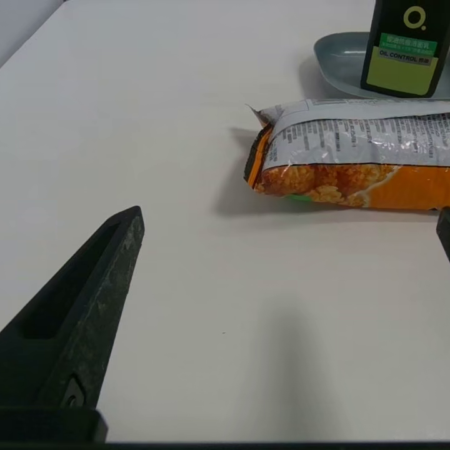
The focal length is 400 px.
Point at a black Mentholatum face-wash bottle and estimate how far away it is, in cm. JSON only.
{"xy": [414, 24], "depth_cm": 30.2}
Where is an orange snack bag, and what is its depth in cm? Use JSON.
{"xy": [364, 154], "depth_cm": 22.5}
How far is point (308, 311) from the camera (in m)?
0.20
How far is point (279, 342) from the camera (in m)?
0.19
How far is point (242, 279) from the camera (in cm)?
21.8
